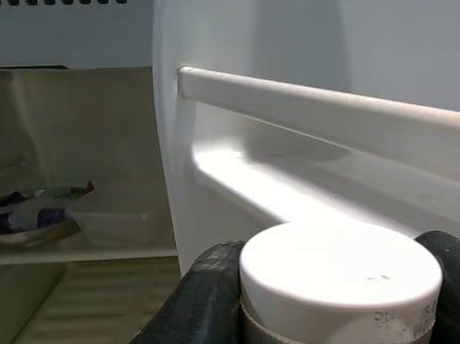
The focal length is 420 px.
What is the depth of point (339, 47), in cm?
21.8
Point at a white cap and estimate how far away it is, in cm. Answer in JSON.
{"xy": [340, 296], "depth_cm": 6.5}
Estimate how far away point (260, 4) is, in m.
0.210
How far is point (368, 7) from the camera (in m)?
0.202
